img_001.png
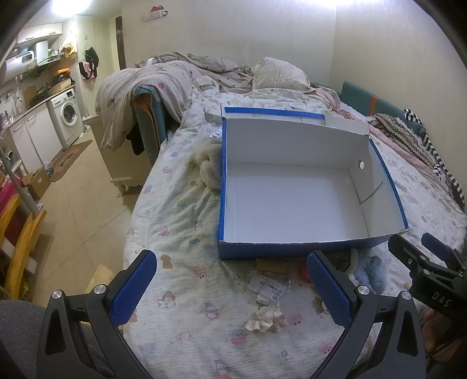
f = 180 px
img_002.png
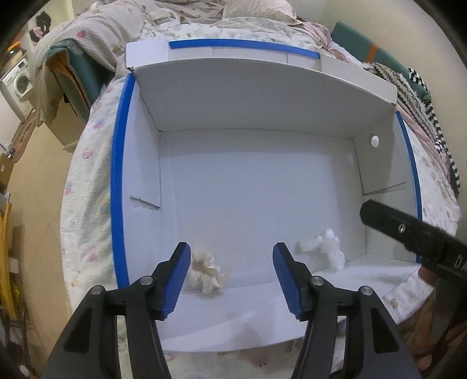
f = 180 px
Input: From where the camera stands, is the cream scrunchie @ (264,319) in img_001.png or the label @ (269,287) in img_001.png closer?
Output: the cream scrunchie
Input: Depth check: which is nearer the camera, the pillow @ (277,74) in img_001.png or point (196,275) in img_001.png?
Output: point (196,275) in img_001.png
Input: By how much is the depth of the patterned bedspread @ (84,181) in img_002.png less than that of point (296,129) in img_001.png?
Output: 4.0in
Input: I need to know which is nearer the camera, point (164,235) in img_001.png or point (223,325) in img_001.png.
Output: point (223,325) in img_001.png
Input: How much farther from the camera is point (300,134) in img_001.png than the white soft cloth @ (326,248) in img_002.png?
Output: 4.8in
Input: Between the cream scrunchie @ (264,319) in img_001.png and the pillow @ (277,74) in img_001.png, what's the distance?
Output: 52.4in
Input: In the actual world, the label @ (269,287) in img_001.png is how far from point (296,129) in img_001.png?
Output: 11.4in
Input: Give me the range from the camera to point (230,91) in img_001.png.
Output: 42.9in
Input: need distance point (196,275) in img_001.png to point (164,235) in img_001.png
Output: 4.0in
